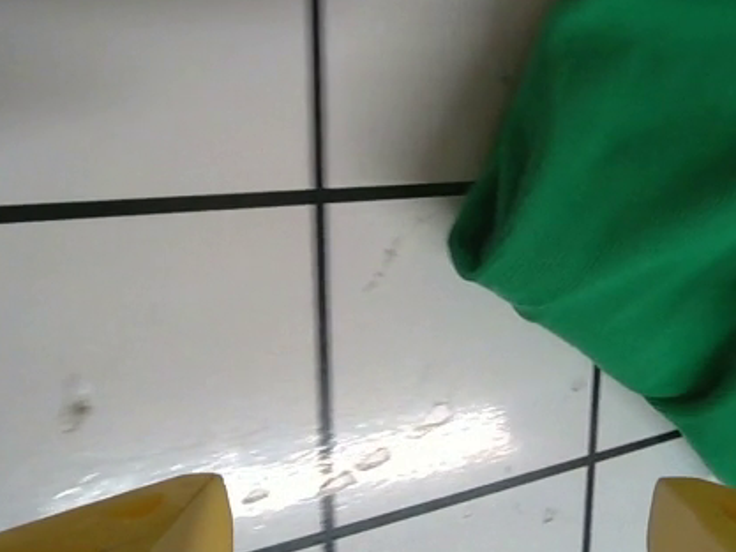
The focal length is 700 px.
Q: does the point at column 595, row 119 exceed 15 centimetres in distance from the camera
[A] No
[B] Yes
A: [B] Yes
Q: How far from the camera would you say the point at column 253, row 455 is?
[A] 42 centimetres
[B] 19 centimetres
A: [B] 19 centimetres
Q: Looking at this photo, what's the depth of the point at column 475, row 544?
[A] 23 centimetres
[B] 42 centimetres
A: [A] 23 centimetres
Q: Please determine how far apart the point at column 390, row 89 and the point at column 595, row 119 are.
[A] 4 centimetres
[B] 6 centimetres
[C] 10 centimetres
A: [B] 6 centimetres
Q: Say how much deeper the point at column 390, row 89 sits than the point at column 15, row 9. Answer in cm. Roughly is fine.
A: 4 centimetres.
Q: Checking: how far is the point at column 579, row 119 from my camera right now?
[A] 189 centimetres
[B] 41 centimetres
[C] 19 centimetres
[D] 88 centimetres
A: [C] 19 centimetres
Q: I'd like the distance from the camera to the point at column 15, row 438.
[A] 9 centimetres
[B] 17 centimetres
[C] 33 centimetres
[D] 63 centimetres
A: [B] 17 centimetres
